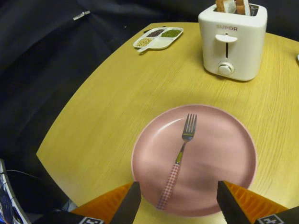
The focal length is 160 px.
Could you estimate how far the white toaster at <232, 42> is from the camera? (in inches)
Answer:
8.8 inches
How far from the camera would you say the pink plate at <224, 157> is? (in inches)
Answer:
8.6 inches
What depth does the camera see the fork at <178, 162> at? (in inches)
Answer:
9.3 inches
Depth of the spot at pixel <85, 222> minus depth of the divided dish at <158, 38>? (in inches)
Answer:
-17.4 inches
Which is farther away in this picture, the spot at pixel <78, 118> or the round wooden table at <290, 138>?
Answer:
The spot at pixel <78, 118>
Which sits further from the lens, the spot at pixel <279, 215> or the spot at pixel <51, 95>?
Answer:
The spot at pixel <51, 95>
